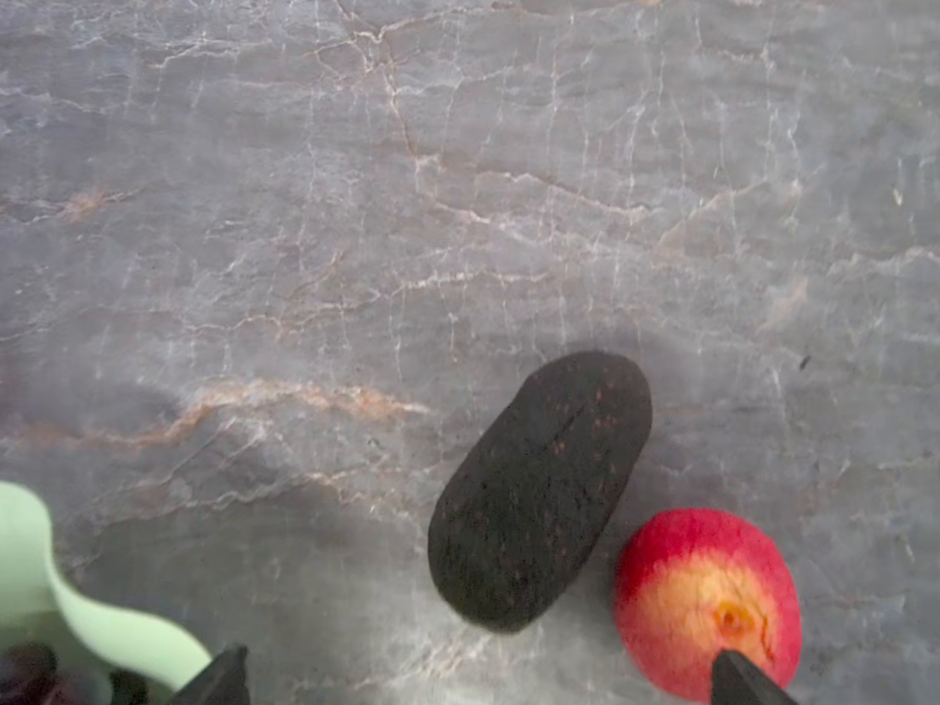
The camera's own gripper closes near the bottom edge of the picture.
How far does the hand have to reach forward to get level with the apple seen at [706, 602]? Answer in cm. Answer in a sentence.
The forward distance from the fingertips along the tool axis to the apple seen at [706, 602] is 3.3cm.
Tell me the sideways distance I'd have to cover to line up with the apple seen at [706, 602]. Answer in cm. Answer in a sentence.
To be in line with the apple seen at [706, 602], the fingertips should slide 6.2cm to the right.
